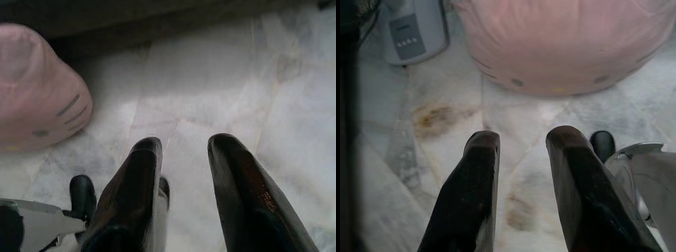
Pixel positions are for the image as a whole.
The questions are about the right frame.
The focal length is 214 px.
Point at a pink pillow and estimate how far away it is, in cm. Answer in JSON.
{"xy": [563, 45], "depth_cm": 36.9}
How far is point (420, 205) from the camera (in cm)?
71.7
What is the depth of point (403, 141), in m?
0.719
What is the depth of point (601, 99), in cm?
59.5
